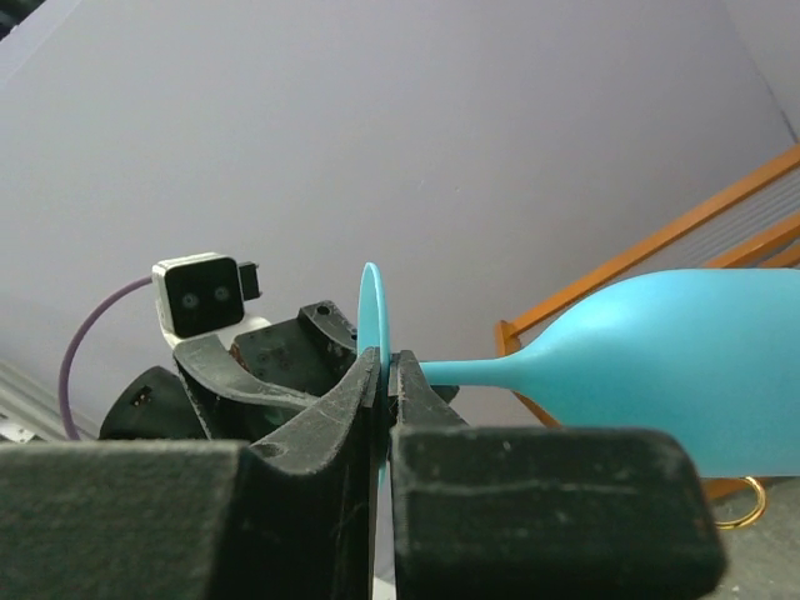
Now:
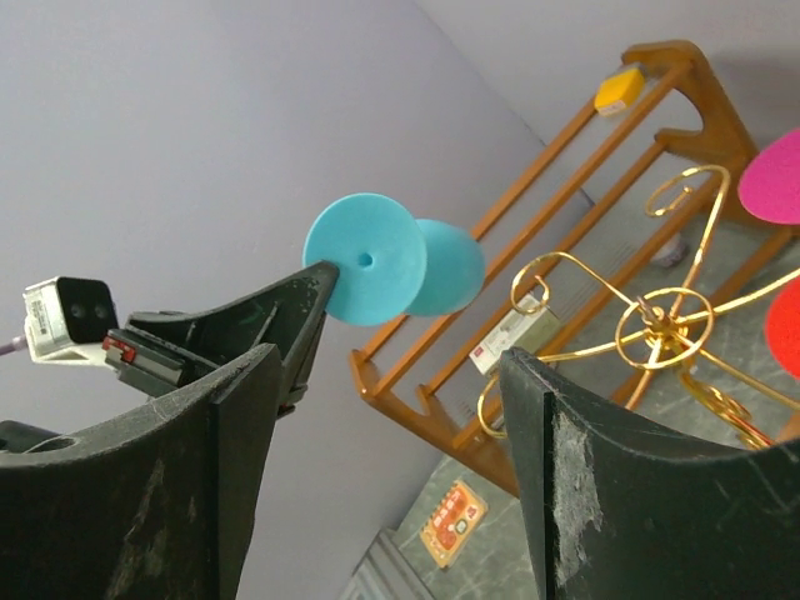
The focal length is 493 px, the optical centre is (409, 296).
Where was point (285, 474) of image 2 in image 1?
hidden
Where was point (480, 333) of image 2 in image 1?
hidden
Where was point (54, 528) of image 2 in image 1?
on the gripper
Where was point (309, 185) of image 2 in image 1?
[491, 126]
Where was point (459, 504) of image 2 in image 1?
hidden
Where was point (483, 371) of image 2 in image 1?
hidden
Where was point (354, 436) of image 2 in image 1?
[474, 397]
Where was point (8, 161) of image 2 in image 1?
[208, 58]
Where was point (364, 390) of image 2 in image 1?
hidden
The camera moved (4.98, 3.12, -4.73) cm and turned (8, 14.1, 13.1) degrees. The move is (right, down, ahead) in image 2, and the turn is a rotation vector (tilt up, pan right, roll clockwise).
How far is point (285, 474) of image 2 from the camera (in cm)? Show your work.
Match in image 1: hidden, so can't triangulate
Depth by eye ~ 75.5 cm
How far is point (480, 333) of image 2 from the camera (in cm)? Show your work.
Match in image 1: hidden, so can't triangulate
Depth by eye ~ 69.5 cm
